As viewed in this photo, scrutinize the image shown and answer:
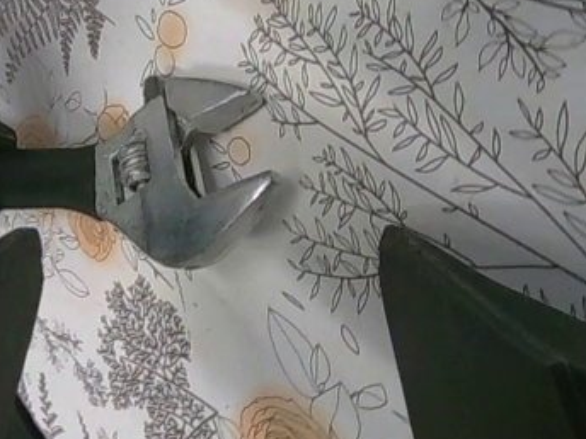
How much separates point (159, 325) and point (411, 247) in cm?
11.6

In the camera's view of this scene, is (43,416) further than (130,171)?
Yes

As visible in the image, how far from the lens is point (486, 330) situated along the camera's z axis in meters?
0.10

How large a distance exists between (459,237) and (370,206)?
0.073 feet

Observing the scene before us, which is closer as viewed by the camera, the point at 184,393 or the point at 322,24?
the point at 322,24

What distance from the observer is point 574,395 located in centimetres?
7.4

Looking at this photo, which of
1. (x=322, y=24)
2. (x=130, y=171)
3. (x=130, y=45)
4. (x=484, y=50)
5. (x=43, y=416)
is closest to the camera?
(x=484, y=50)

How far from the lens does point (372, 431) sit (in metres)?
0.17

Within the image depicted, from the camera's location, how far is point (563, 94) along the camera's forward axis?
127 millimetres

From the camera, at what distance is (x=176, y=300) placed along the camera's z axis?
0.21 metres

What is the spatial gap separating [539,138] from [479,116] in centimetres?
1.2

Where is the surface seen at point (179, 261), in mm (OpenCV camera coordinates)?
(-28, 10, 166)

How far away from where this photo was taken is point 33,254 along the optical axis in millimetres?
138

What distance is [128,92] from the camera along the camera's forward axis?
0.21 meters

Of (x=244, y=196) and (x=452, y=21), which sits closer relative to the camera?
(x=452, y=21)

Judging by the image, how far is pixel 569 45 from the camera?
0.408ft

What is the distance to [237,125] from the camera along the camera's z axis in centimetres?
18.1

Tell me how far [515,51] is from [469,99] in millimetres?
13

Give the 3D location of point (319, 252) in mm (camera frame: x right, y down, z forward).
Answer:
(6, 8, 172)

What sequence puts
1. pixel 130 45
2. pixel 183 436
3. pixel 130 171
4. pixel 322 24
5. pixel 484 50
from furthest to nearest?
pixel 183 436 → pixel 130 45 → pixel 130 171 → pixel 322 24 → pixel 484 50

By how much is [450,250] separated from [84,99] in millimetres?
140

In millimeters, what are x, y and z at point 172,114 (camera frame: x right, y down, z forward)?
(-33, -29, 180)

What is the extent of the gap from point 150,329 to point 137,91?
0.262 feet
